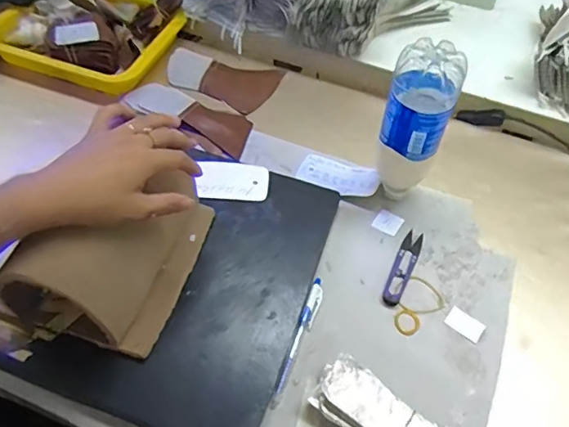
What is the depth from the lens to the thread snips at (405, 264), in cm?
55.8
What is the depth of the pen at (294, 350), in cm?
49.9
